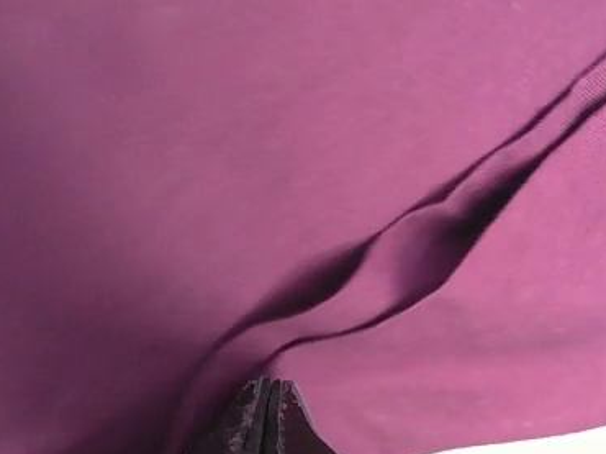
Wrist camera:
The purple cloth at column 102, row 128 is located 7.1cm from the end effector's fingertips.
